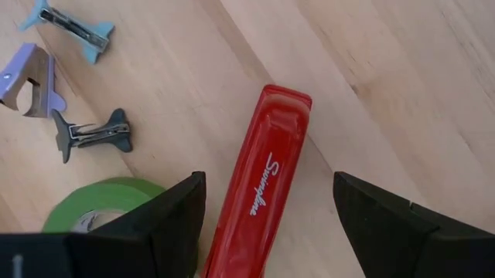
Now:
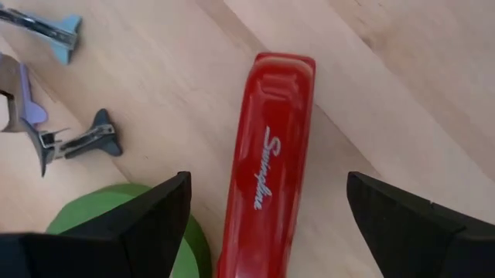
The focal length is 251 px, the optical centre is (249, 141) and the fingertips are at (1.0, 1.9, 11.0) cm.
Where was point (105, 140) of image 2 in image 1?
[119, 137]
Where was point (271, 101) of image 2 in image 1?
[276, 132]
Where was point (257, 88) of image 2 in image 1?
[267, 120]
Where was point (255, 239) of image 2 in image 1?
[246, 240]
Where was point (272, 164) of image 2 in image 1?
[269, 181]
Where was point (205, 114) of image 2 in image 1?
[211, 126]
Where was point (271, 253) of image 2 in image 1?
[256, 254]
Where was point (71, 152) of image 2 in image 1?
[85, 143]
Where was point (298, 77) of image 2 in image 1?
[299, 116]
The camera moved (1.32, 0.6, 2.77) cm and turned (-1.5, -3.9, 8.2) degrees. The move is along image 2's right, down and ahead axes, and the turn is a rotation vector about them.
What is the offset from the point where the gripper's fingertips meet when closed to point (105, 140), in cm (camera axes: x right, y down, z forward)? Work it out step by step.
Match in image 1: (119, 137)
Lens distortion: small
Corrected for the turn = (119, 137) rotated by (1.5, 3.9, -8.2) degrees = (140, 147)
Shift in x = 140 − 105 = 35 px
Pixels from centre = 140 − 249 = -109 px
Depth = (focal length × move right − pixels from centre × move ahead) / shift = (251 × 1.32 − (-109) × 2.77) / 35 = (331.32 − (-301.93)) / 35 = 633.25 / 35 = 18.1 cm
Right of the camera = (x − centre x) × depth / focal length = (105 − 249) × 18.1 / 251 = -10.4 cm
Down from the camera = (y − centre y) × depth / focal length = (140 − 141) × 18.1 / 251 = -0.1 cm
Offset = (right, down, depth) − fingertips = (-10.4, -0.1, 18.1) − (1.0, 1.9, 11.0) = (-11.4, -2.0, 7.1) cm
Between the fingers? no
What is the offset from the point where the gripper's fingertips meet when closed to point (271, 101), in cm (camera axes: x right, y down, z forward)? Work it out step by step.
Match in image 1: (276, 132)
Lens distortion: small
Corrected for the turn = (276, 132) rotated by (1.5, 3.9, -8.2) degrees = (291, 120)
Shift in x = 291 − 271 = 20 px
Pixels from centre = 291 − 249 = 42 px
Depth = (focal length × move right − pixels from centre × move ahead) / shift = (251 × 1.32 − 42 × 2.77) / 20 = (331.32 − 116.34) / 20 = 214.98 / 20 = 10.7 cm
Right of the camera = (x − centre x) × depth / focal length = (271 − 249) × 10.7 / 251 = 0.9 cm
Down from the camera = (y − centre y) × depth / focal length = (101 − 141) × 10.7 / 251 = -1.7 cm
Offset = (right, down, depth) − fingertips = (0.9, -1.7, 10.7) − (1.0, 1.9, 11.0) = (-0.1, -3.6, -0.3) cm
Between the fingers? no
